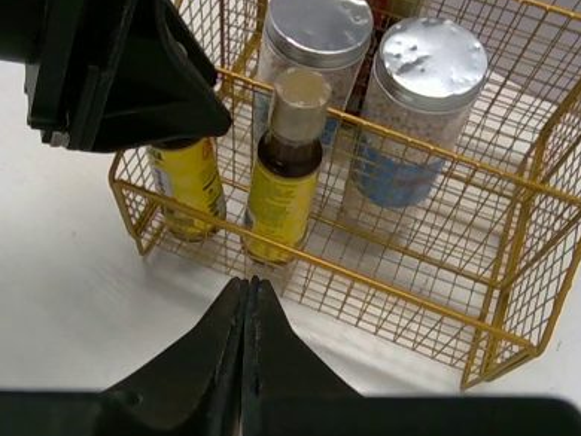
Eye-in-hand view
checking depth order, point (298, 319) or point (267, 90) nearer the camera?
point (267, 90)
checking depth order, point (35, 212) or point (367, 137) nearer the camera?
point (367, 137)
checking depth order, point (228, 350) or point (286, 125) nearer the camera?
point (228, 350)
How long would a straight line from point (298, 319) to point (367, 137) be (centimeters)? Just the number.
15.0
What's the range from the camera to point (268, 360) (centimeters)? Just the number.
9.2
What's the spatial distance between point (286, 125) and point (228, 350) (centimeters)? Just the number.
20.2
